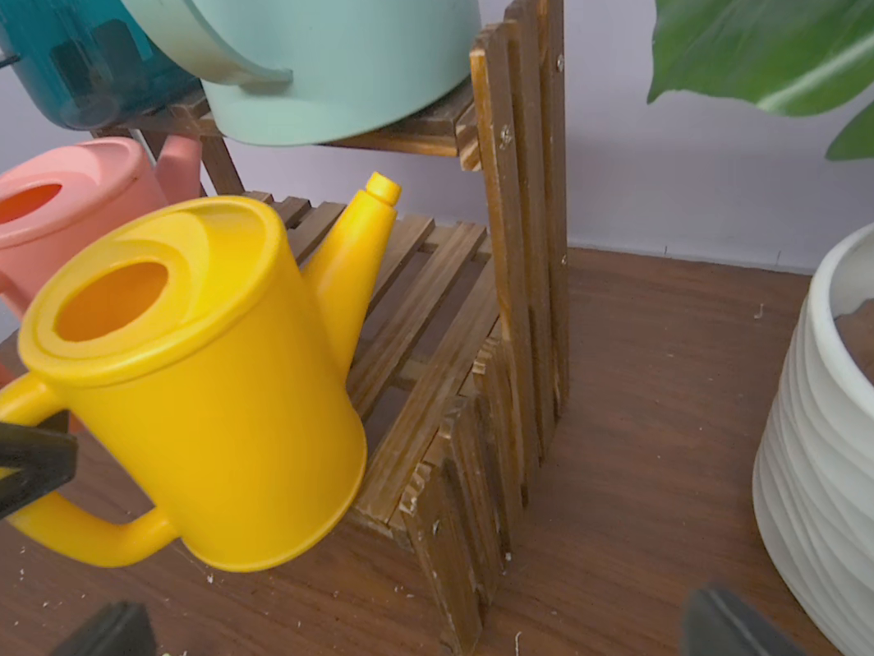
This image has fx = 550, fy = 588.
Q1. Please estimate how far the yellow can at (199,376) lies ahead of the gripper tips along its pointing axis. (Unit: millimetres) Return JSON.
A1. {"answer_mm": 90}

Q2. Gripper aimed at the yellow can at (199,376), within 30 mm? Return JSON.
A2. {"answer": false}

